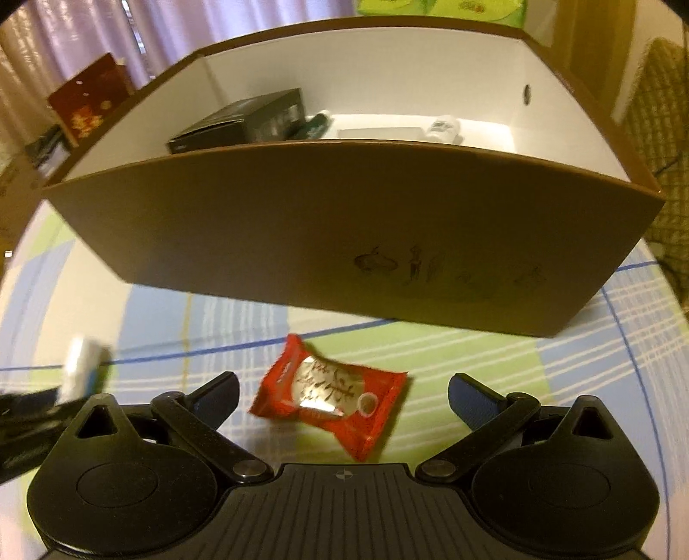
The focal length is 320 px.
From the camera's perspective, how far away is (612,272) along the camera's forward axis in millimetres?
105

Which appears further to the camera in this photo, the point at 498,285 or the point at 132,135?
the point at 132,135

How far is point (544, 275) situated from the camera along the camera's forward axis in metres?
0.120

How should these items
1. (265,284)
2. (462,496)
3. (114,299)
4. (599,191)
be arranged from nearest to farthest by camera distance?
(462,496) → (599,191) → (265,284) → (114,299)

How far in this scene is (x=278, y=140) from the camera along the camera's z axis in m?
0.253

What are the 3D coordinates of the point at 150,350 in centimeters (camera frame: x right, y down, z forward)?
(-14.1, 3.9, 20.2)

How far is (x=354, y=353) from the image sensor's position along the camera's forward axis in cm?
18.4

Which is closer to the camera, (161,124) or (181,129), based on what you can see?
(161,124)

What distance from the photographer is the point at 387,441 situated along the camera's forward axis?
15.5 centimetres

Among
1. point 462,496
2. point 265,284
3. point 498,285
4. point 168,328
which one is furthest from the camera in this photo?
point 168,328

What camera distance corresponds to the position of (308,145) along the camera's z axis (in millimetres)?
92

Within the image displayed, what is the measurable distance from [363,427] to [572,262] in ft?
0.394

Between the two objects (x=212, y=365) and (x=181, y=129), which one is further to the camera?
(x=181, y=129)

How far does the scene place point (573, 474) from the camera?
0.045 meters

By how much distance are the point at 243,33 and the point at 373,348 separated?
1330 millimetres

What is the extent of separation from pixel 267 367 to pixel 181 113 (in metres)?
0.275

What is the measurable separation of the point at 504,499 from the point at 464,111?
344mm

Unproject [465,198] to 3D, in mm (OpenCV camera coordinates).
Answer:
(40, -32, 97)

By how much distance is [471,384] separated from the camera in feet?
0.355

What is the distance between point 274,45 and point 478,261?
0.990 feet

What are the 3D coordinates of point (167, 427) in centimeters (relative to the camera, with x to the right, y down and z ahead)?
(-4.7, 3.5, 7.1)

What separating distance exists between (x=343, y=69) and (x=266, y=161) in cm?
25.0

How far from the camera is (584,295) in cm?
12.4
